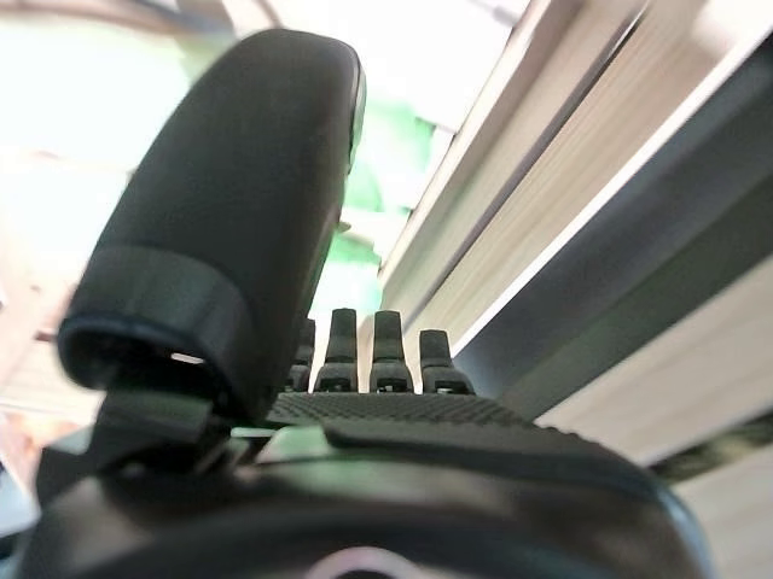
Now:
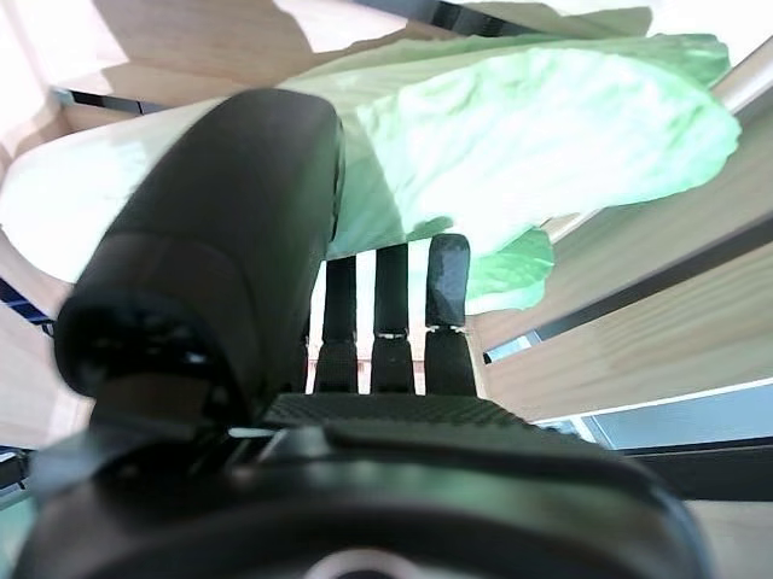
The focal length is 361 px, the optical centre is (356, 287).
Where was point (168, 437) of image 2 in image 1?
on the gripper
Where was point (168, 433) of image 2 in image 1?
on the gripper
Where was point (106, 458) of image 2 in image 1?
on the gripper
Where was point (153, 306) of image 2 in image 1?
on the gripper
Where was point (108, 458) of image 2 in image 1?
on the gripper
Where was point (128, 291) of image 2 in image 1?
on the gripper
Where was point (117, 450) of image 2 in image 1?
on the gripper
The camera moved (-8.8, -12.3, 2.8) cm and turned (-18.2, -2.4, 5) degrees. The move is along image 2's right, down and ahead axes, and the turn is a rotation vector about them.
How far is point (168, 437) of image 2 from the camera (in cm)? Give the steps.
Same point in image 1: it moves with the camera, so can't triangulate
Depth ≈ 5.0 cm
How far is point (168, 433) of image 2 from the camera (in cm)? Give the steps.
Same point in image 1: it moves with the camera, so can't triangulate
Depth ≈ 5.0 cm
